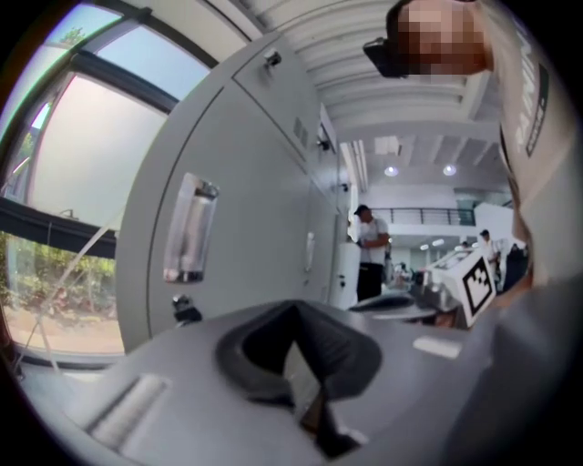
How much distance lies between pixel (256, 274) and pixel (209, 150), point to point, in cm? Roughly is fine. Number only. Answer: 18
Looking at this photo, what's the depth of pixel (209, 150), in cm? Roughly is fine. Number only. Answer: 13
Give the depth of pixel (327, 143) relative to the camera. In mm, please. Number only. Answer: 398
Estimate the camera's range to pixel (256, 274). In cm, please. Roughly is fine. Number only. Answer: 20
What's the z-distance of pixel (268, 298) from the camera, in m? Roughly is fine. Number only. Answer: 0.22
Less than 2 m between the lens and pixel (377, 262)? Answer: Yes
